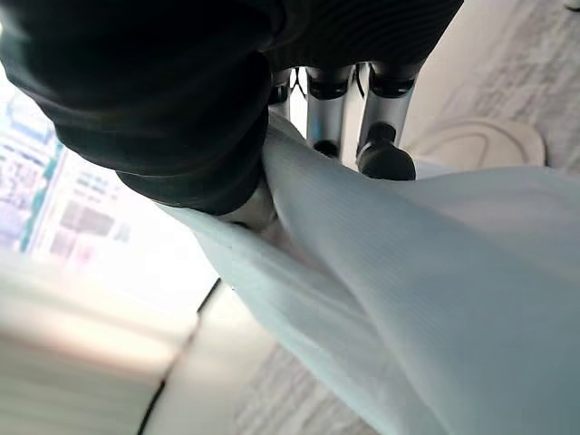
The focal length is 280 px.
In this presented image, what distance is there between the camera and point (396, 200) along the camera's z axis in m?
0.073

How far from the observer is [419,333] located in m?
0.071

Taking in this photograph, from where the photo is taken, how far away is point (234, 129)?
0.065 meters

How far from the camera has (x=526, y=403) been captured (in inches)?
2.57

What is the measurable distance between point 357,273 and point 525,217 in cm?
5.5

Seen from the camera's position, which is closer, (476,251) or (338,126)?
(476,251)

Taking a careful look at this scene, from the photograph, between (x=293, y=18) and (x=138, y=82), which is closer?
(x=138, y=82)

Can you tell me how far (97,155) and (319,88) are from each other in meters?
0.089

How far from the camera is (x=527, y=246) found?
0.261 ft

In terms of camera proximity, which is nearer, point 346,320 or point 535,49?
point 346,320

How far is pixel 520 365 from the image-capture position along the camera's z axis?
67mm

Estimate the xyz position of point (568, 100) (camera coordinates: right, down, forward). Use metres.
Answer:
(0.583, -0.263, 0.566)

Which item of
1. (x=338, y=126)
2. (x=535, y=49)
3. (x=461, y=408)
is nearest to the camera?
(x=461, y=408)

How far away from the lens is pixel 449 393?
6.6 centimetres

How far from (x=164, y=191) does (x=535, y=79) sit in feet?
2.976

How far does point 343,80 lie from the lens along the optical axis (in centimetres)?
11.2

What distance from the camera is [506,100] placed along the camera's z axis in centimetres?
69.5

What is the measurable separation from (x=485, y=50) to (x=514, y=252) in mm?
1057

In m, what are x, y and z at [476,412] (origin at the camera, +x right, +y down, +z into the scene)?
(0.045, 0.041, 0.065)

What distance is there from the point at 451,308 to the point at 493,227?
0.031 m

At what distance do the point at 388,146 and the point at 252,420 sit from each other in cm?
110.1

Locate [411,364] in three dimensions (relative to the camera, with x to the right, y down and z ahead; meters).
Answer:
(0.034, 0.034, 0.072)

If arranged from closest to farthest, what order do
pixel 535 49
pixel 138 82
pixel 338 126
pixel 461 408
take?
pixel 138 82 < pixel 461 408 < pixel 338 126 < pixel 535 49
